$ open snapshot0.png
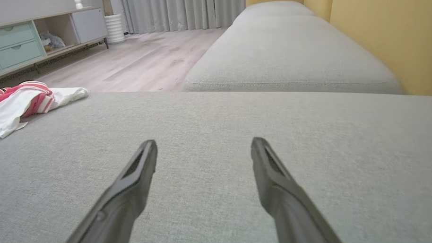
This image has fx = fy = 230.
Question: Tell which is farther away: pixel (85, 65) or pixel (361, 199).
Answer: Pixel (85, 65).

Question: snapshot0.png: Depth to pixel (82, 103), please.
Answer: 46.5 cm.

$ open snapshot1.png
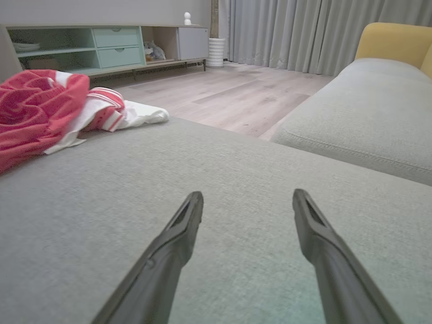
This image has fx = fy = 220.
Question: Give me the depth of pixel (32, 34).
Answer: 184.1 cm.

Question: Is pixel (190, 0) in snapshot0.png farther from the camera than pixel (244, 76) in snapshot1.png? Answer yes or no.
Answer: Yes.

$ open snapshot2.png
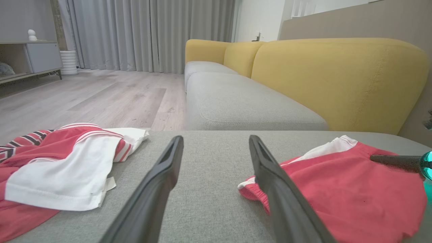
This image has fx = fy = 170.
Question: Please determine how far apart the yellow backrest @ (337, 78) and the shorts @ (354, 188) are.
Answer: 64.3 cm.

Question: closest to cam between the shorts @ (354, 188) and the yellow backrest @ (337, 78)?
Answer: The shorts.

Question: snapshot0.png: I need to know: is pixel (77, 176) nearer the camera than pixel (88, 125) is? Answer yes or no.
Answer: Yes.

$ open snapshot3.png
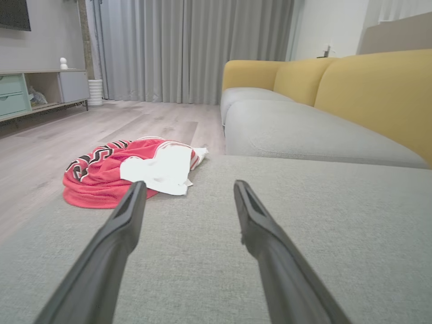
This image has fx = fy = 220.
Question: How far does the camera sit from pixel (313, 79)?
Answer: 172.1 cm.

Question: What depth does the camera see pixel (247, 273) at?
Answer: 20.9 cm.

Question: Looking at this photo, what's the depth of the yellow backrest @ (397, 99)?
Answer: 92.9 cm.

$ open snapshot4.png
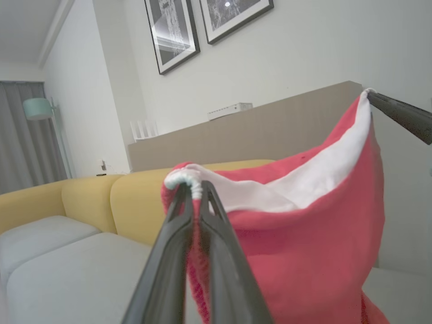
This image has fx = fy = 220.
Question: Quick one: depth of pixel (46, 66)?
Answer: 273.7 cm.

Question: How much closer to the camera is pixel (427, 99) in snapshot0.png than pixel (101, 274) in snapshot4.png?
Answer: 39.7 cm.

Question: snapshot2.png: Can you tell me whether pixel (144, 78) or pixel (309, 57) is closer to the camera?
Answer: Pixel (309, 57).

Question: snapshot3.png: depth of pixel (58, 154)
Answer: 137.3 cm.

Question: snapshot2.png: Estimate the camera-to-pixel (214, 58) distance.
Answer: 268.5 cm.

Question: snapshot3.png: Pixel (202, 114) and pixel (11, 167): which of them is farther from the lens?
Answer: Pixel (202, 114).

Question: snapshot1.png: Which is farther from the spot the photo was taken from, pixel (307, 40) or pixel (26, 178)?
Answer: Pixel (307, 40).

